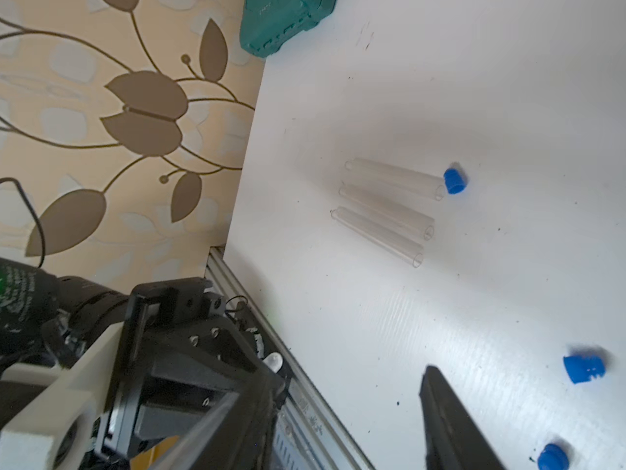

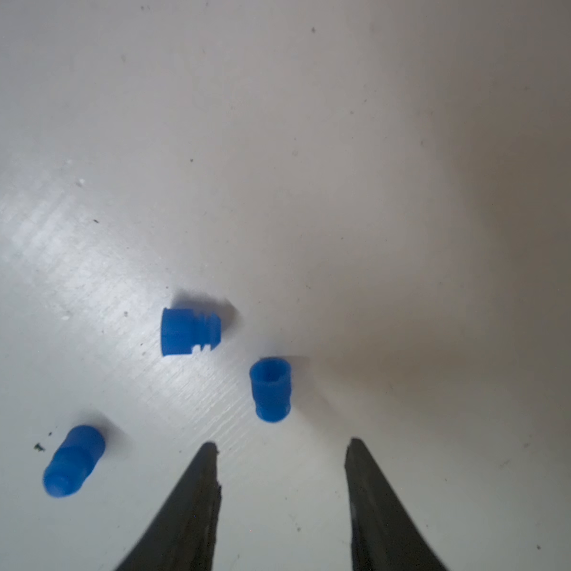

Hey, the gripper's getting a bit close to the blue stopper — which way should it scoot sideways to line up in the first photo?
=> right
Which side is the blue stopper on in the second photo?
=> left
